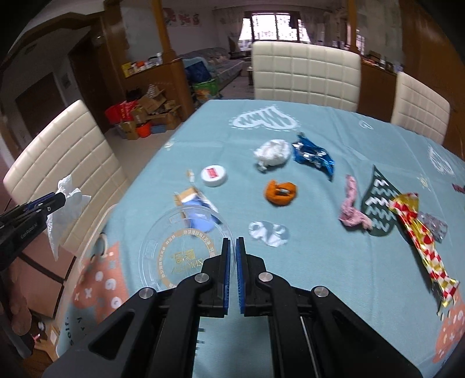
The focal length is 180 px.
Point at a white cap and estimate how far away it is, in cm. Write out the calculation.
Position in the image: (214, 175)
Edges: (201, 178), (226, 172)
Span in the image = sqrt((226 - 201)**2 + (178 - 172)**2) = 26 px
Real span ~ 3.9 cm
Distance = focal length * real span / span in the image = 180 * 3.9 / 26 = 27.0 cm
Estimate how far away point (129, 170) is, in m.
1.68
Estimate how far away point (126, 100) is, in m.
1.87
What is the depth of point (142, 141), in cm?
205.7
